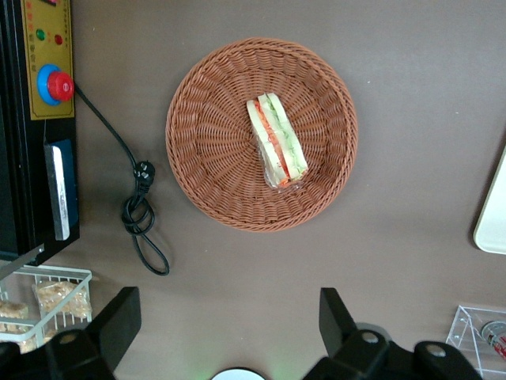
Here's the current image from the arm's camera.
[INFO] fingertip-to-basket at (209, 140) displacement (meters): left 0.061 / up 0.082 / forward 0.368
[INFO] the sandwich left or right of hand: right
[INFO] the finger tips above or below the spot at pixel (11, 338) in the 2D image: above
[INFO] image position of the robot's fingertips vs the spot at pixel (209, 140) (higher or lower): lower
